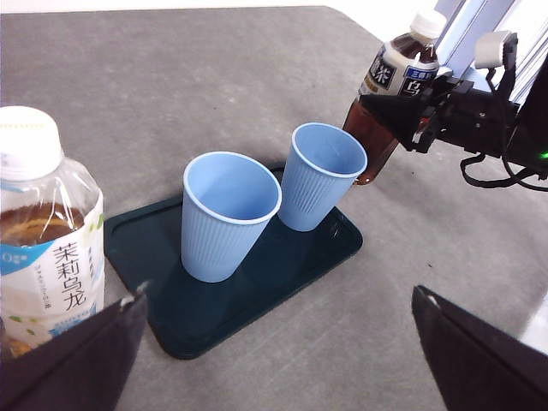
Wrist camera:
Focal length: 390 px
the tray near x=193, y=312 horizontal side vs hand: left
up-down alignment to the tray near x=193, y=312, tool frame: 6 inches down
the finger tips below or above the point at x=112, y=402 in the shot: above
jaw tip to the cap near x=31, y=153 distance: 5 inches
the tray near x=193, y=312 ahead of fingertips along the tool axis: 8 inches
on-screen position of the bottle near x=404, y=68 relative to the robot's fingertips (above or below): above
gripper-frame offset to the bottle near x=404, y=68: 5 inches to the right, then 3 inches up, then 14 inches forward
